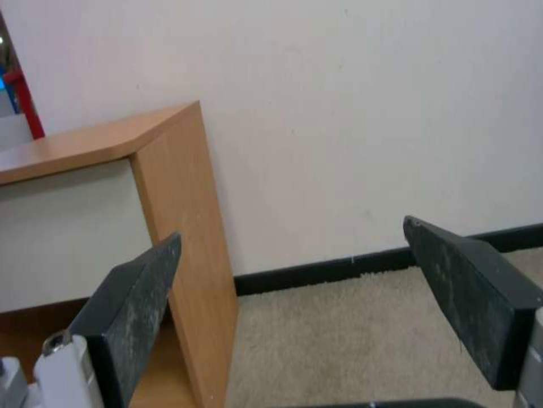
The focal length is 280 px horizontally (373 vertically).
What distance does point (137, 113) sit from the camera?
0.699 metres

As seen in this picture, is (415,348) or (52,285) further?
(415,348)

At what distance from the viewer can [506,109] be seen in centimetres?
70.7

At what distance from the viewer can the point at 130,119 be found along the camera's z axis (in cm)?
63.0

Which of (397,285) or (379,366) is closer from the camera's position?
(379,366)

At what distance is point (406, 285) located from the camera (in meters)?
0.784

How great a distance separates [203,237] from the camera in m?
0.580

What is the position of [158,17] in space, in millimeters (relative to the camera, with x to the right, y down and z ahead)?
(-266, -329, 636)

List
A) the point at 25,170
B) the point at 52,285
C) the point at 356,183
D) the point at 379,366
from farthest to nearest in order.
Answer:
the point at 356,183
the point at 379,366
the point at 52,285
the point at 25,170

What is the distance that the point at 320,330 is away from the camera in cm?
71.7

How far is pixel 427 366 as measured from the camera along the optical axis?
1.952 ft

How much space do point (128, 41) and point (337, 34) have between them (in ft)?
1.627

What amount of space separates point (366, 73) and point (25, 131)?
1.121 meters

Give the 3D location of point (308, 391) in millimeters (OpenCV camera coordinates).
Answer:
(77, 298, 594)

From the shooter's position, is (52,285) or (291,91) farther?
(291,91)

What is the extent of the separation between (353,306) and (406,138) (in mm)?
366

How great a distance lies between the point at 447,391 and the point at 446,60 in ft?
1.850

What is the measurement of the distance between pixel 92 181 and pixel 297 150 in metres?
0.486

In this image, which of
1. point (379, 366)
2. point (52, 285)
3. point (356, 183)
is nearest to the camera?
point (52, 285)

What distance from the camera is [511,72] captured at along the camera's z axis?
2.232ft

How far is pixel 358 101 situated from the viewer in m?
0.699

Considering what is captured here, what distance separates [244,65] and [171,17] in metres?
0.186

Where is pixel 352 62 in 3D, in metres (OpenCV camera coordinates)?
(0.193, -0.262, 0.671)
